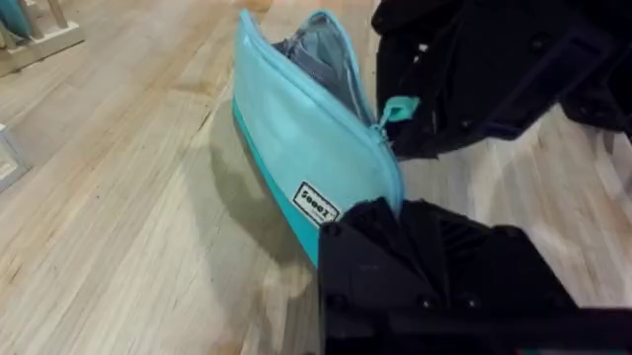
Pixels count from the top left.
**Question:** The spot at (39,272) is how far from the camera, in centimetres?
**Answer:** It's about 22.2 centimetres away.

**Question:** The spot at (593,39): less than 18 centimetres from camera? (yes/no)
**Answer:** Yes

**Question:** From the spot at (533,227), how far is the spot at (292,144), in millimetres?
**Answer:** 229 millimetres or so.

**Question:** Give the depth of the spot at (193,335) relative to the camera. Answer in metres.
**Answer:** 0.213 metres or so.

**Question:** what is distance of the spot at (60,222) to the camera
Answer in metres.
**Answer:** Approximately 0.245 metres.

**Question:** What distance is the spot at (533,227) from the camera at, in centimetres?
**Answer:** 30.7 centimetres.

